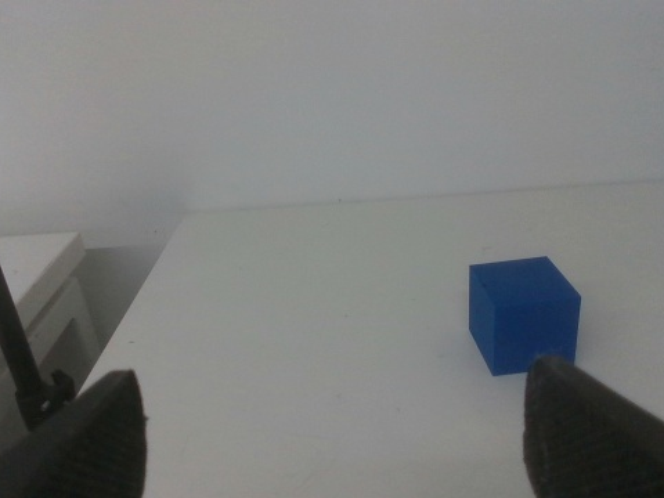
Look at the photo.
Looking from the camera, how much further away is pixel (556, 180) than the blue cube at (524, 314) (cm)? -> ~26.4 centimetres
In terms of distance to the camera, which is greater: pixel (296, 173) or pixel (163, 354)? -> pixel (296, 173)
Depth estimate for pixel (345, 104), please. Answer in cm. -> ~60.1 centimetres
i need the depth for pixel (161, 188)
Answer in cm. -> ~65.1 centimetres
